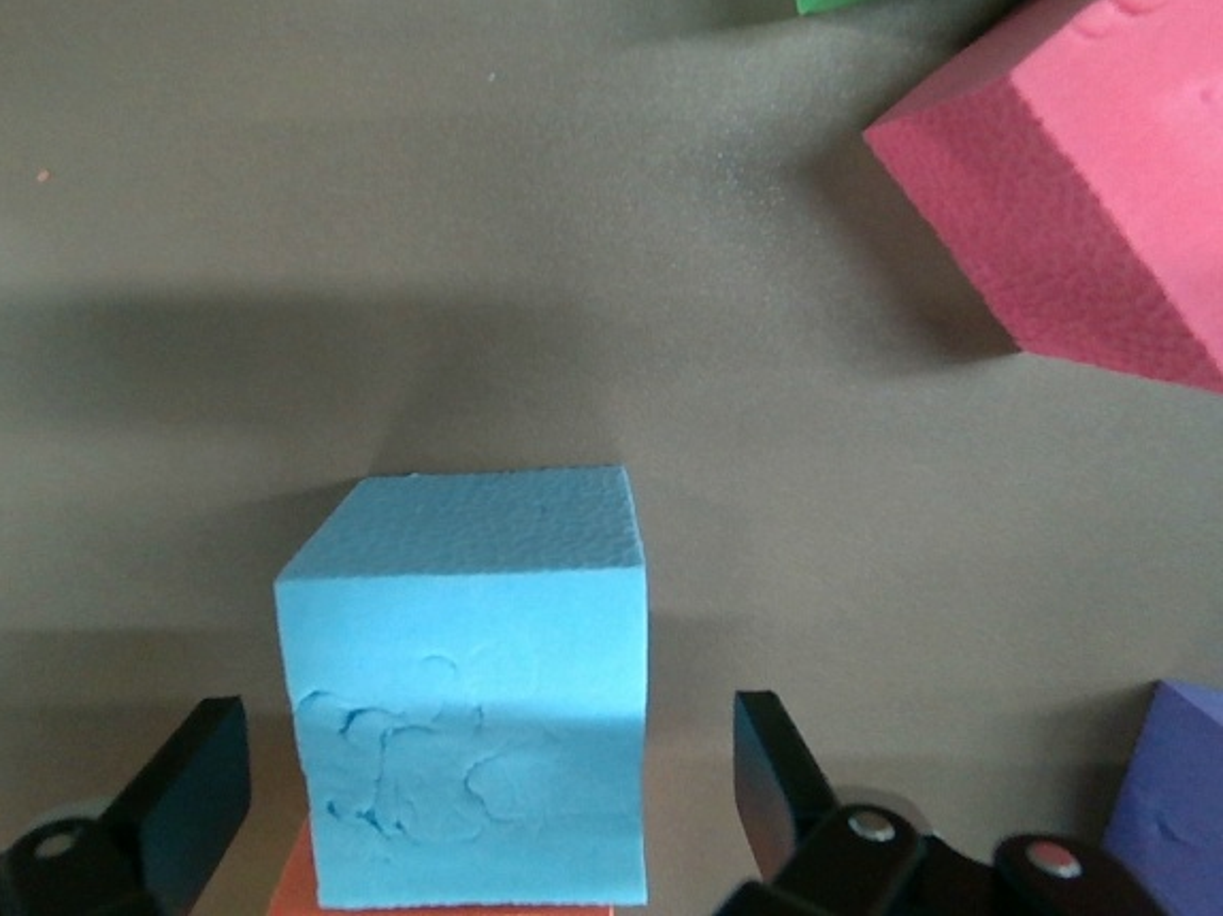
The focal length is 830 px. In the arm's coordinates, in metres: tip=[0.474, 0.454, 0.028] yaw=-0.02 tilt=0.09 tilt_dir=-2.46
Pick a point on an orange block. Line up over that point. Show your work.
Orange block: pixel (299, 878)
Spot straight below the gripper: (491, 708)
Error right in the image ≈ -0.042 m
Error up in the image ≈ -0.042 m
Image right, in the arm's axes = (cos(yaw), sin(yaw)) = (cos(-0.02), sin(-0.02)) = (1.000, -0.020)
Image up, in the arm's axes = (-sin(yaw), cos(yaw)) = (0.020, 1.000)
Move = error right · image right + error up · image up = -0.042 · (1.000, -0.020) + (-0.042) · (0.020, 1.000) = (-0.043, -0.041) m
Target = tip + move = (0.474, 0.454) + (-0.043, -0.041) = (0.431, 0.413) m
Length of the move = √((-0.043)² + (-0.041)²) = 0.059 m
Lined up already (within 0.02 m)? 0.059 ≥ 0.02, so no
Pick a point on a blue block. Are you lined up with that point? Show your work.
Blue block: pixel (469, 682)
Spot straight below the gripper: (491, 708)
Error right in the image ≈ 0.001 m
Error up in the image ≈ 0.021 m
Image right, in the arm's axes = (cos(yaw), sin(yaw)) = (cos(-0.02), sin(-0.02)) = (1.000, -0.020)
Image up, in the arm's axes = (-sin(yaw), cos(yaw)) = (0.020, 1.000)
Move = error right · image right + error up · image up = 0.001 · (1.000, -0.020) + 0.021 · (0.020, 1.000) = (0.001, 0.021) m
Target = tip + move = (0.474, 0.454) + (0.001, 0.021) = (0.475, 0.475) m
Length of the move = √(0.001² + 0.021²) = 0.021 m
Lined up (within 0.02 m)? 0.021 ≥ 0.02, so no
